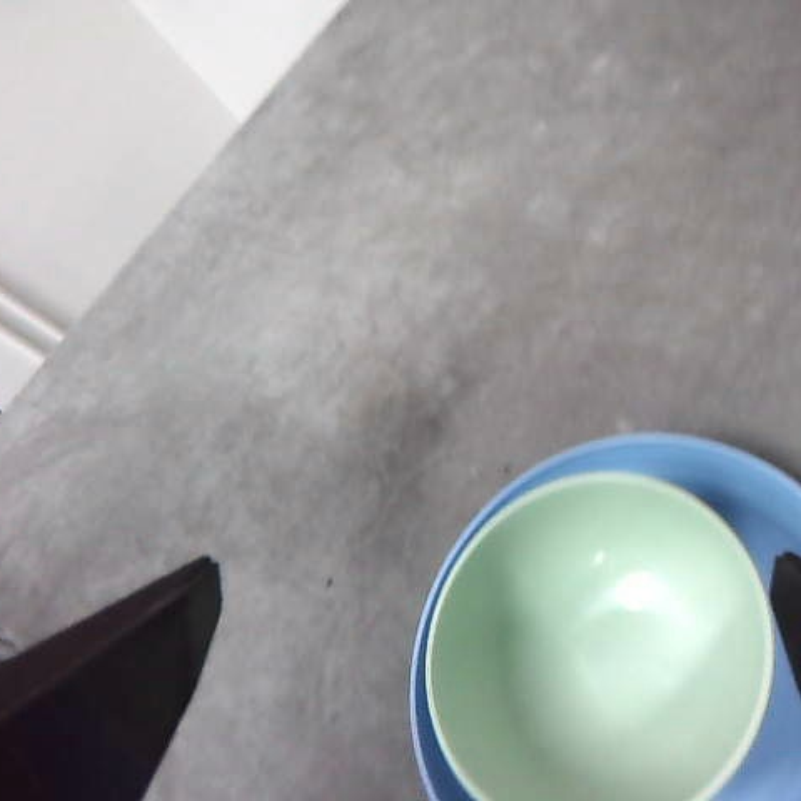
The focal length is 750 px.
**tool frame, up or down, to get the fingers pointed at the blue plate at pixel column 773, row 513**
down

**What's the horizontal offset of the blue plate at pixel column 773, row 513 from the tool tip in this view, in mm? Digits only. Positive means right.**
118

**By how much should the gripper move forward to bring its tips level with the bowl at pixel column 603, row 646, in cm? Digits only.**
16.8

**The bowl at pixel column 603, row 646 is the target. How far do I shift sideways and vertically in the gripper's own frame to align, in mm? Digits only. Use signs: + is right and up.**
47, -152

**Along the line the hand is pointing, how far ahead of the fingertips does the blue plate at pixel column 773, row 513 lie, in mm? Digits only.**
178

